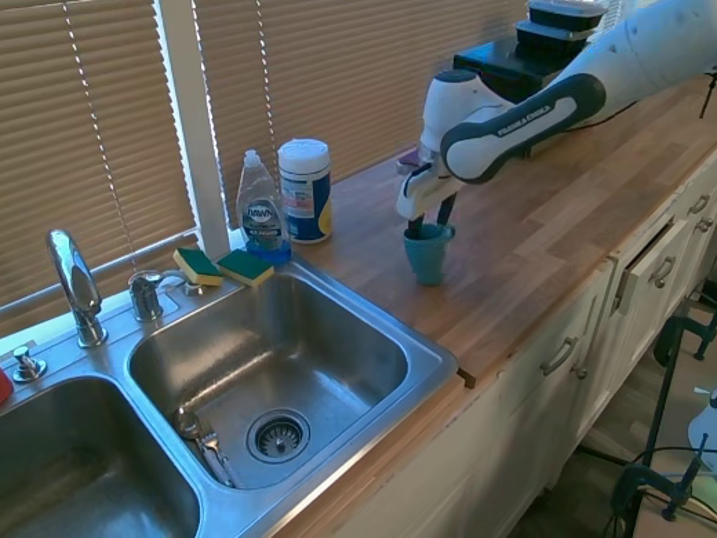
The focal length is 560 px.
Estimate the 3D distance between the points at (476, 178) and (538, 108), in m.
0.141
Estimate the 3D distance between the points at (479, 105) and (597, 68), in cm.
21.4
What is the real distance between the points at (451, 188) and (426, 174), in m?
0.095
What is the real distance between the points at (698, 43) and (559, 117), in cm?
17.5
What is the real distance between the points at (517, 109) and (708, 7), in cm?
24.2
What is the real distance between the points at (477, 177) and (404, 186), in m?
0.156
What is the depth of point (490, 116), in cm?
85.4
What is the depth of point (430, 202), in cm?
101.7
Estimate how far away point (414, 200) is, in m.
0.969
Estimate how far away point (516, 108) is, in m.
0.775
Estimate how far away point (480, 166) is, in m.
0.823
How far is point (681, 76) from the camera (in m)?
0.696
